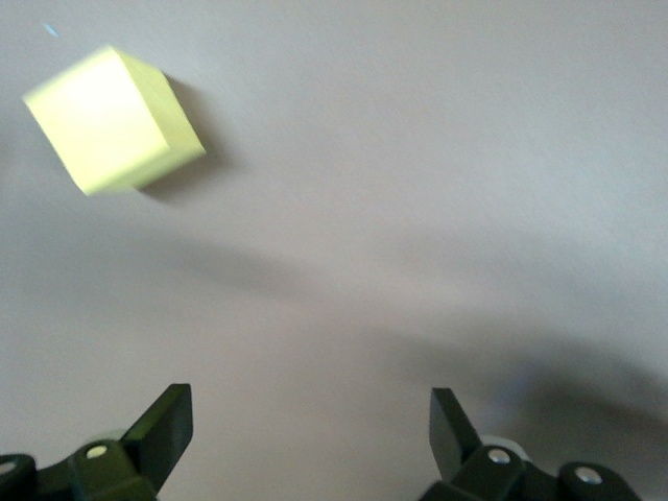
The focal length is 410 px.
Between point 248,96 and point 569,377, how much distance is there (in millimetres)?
325

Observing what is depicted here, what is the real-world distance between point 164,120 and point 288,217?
10.4 centimetres

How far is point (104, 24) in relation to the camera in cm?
27.9

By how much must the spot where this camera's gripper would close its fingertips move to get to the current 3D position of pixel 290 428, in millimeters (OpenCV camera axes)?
(-29, 84, 175)

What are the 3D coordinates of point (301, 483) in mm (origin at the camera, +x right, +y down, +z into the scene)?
(-32, 200, 351)

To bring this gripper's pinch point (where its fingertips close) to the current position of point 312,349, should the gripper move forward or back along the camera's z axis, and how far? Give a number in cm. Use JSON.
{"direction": "forward", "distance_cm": 15.9}

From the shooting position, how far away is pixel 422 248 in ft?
0.990

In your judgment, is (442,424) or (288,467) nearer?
(442,424)

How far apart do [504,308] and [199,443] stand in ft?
0.912

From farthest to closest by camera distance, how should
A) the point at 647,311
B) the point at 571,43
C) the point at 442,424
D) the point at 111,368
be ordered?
the point at 111,368
the point at 647,311
the point at 571,43
the point at 442,424

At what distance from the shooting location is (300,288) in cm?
31.3

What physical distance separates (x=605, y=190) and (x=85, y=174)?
34.7cm

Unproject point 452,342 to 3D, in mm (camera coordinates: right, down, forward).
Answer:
(90, 69, 316)

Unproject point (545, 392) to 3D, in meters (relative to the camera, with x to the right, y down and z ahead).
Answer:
(0.167, 0.111, 0.322)

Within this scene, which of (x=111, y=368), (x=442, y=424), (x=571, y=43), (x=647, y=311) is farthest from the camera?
(x=111, y=368)

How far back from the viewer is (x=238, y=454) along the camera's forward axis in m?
0.348

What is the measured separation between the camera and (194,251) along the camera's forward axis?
311 mm

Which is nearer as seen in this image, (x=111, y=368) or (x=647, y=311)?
(x=647, y=311)

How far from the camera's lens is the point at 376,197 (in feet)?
0.968

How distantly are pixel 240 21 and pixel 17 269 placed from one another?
0.260m

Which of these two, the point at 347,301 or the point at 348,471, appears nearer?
the point at 347,301

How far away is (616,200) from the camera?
28.8 cm

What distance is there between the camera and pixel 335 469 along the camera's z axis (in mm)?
346

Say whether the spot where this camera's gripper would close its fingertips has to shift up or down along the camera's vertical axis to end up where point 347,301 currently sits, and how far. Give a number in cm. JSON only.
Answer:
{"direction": "up", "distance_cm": 2.7}

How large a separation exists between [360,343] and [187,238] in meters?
0.157

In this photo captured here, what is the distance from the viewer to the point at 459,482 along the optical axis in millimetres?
90

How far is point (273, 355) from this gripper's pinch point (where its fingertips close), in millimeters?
168
